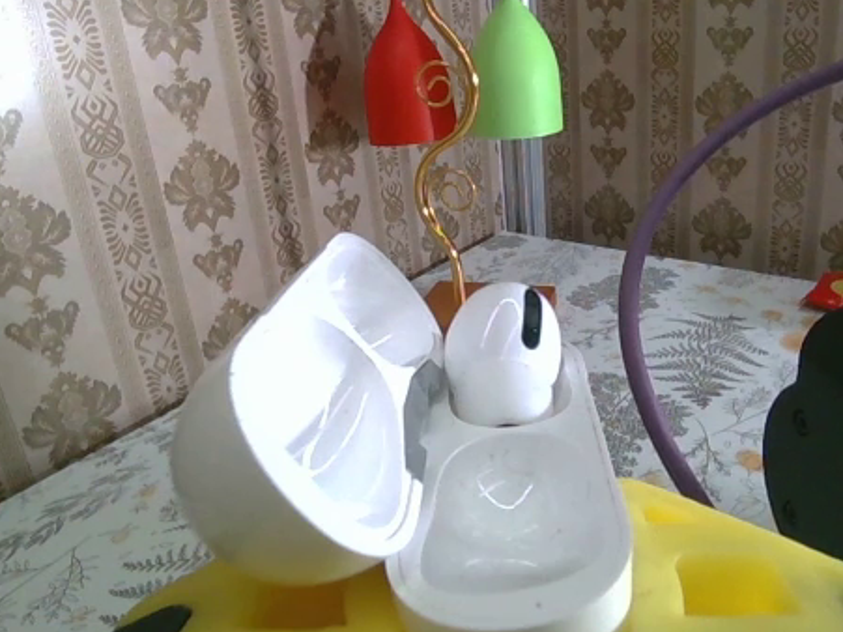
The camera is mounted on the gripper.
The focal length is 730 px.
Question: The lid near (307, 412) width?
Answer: Approximately 2.4 centimeters.

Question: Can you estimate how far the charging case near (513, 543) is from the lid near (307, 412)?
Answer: Approximately 2.3 centimeters.

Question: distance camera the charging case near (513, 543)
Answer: Approximately 6.7 centimeters.

